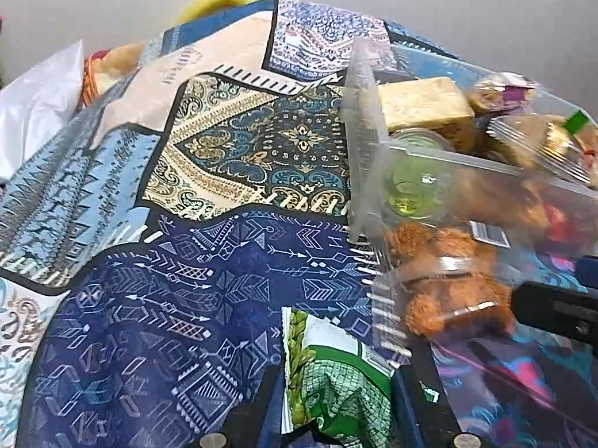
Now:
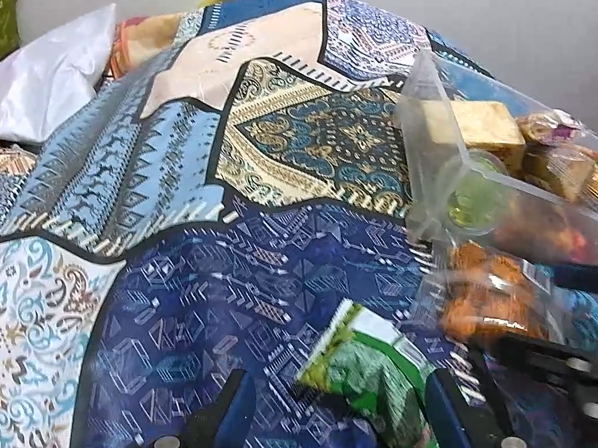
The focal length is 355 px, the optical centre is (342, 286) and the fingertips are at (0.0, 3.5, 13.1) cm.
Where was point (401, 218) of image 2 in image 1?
[341, 216]
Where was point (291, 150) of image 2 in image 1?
[228, 160]
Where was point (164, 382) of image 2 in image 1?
[91, 404]
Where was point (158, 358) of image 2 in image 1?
[87, 382]
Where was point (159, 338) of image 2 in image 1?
[88, 362]
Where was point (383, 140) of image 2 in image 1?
[328, 137]
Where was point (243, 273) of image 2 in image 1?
[160, 292]
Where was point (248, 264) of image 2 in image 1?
[167, 282]
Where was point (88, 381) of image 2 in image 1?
[28, 406]
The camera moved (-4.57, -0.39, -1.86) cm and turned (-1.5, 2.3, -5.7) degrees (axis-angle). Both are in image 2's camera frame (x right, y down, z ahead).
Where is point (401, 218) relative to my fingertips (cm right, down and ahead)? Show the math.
Match in image 1: (341, 216)
Lens distortion: small
With the camera's turn undone = (341, 216) rotated by (1.5, -2.3, 5.7) degrees = (334, 206)
Parallax in x = 334 - 401 = -67 px
Pixels from centre = 334 - 342 = -8 px
Depth = (focal length * move right - pixels from centre * move ahead) / parallax = (355 * (-4.57) - (-8) * (-1.86)) / (-67) = (-1622.35 - 14.88) / (-67) = -1637.23 / (-67) = 24.4 cm
Right of the camera = (x - centre x) * depth / focal length = (401 - 342) * 24.4 / 355 = 4.1 cm
Down from the camera = (y - centre y) * depth / focal length = (218 - 286) * 24.4 / 355 = -4.7 cm
Offset = (right, down, depth) - fingertips = (4.1, -4.7, 24.4) - (0.0, 3.5, 13.1) = (4.1, -8.2, 11.3) cm
Is that point where the fingertips would close? no
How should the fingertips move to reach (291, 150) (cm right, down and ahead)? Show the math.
Match in image 1: (228, 160)
Lens distortion: too large to triangulate
Estimated depth: about 25.4 cm
Right of the camera: about -3.8 cm
Down from the camera: about -10.4 cm
Offset = (right, down, depth) - fingertips = (-3.8, -10.4, 25.4) - (0.0, 3.5, 13.1) = (-3.8, -13.9, 12.3) cm
Is that point where the fingertips would close? no
